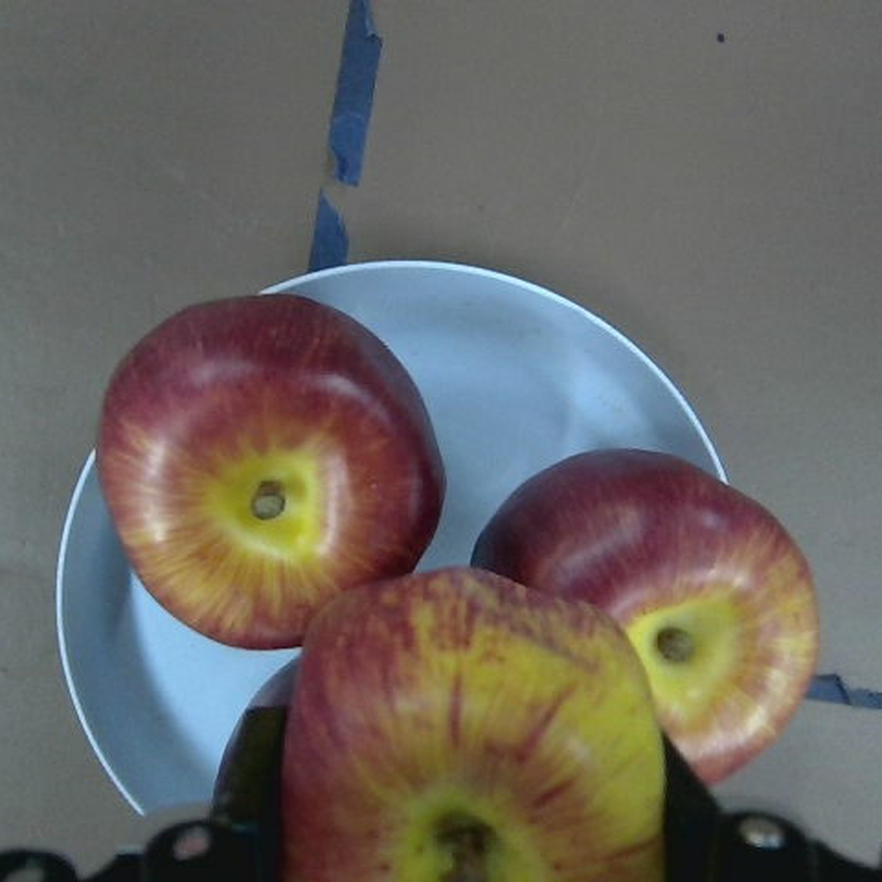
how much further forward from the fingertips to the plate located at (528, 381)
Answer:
80 mm
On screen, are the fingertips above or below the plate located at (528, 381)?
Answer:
below
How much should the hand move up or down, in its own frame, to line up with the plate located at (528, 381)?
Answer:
up: 67 mm
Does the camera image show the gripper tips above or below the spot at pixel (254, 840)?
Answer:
above
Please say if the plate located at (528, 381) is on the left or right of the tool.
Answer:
right
